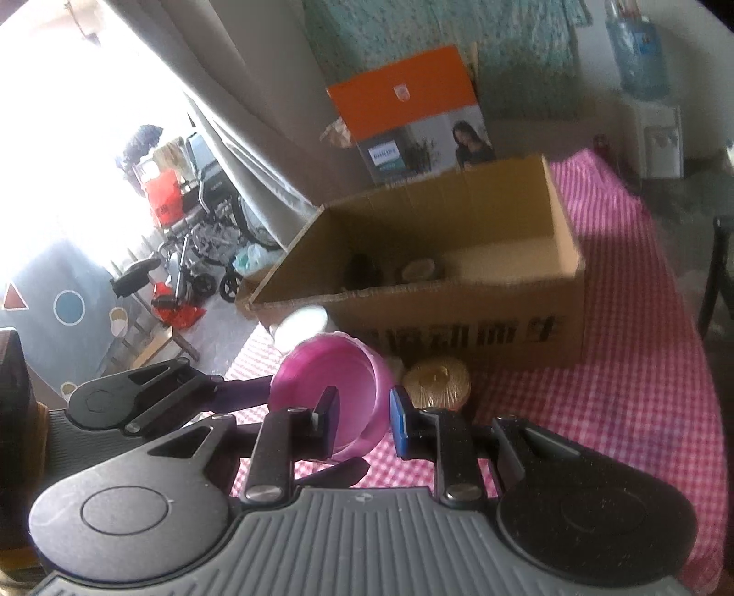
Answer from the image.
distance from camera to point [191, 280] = 1.81m
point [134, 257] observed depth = 1.82m
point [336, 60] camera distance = 1.36m
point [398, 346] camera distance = 0.29m
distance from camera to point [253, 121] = 1.11m
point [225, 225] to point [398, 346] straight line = 1.59m
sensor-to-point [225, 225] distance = 1.62m
